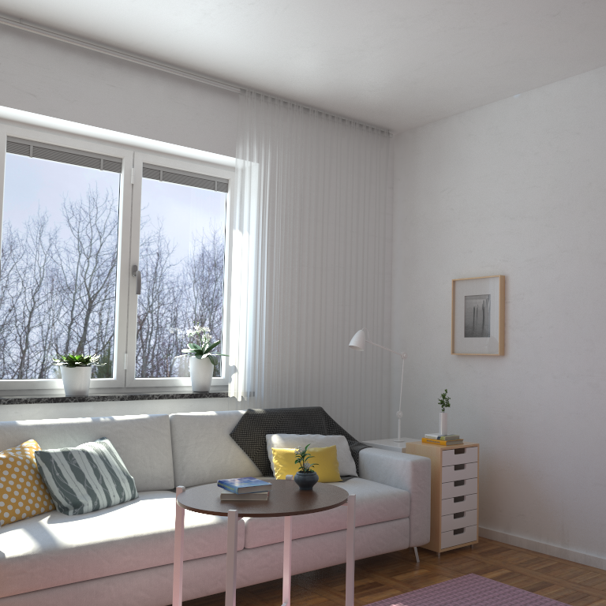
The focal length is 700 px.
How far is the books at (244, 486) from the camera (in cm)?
253.9
